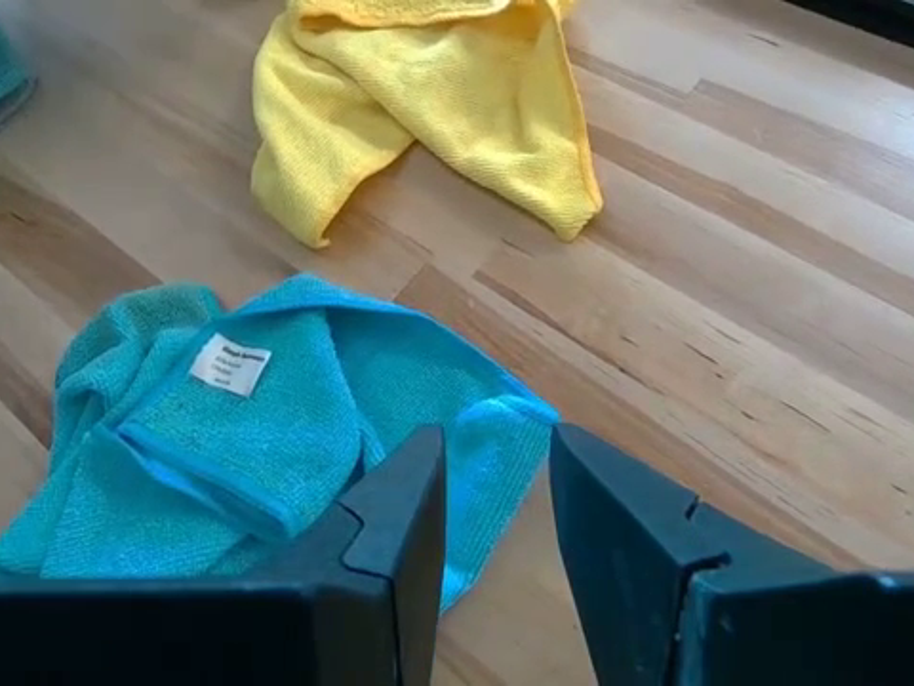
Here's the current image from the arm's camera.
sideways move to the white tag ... left by 10 centimetres
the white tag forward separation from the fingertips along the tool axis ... 14 centimetres
